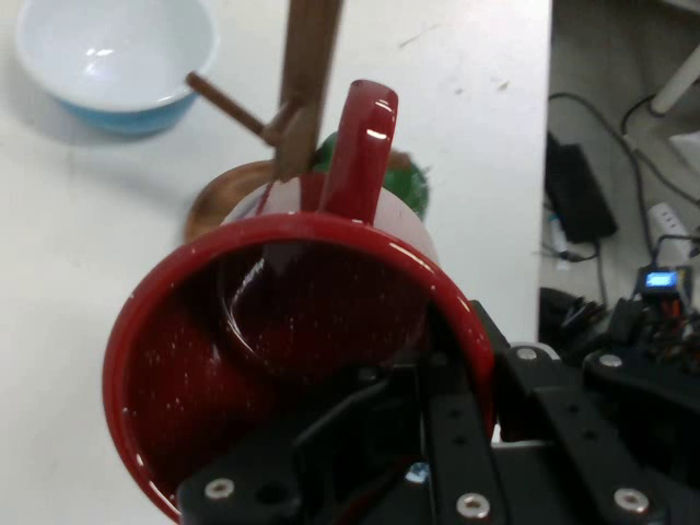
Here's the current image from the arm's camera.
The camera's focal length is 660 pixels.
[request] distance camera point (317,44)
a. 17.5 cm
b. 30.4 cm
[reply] b.
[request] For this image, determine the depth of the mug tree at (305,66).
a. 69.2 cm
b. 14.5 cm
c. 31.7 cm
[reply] c.
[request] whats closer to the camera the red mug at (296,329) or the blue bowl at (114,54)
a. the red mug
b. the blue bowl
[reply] a.
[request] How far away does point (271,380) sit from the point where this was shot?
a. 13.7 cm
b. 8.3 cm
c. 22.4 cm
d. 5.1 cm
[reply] c.
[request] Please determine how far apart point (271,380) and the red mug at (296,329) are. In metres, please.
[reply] 0.019 m
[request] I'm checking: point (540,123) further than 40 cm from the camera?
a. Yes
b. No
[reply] a.
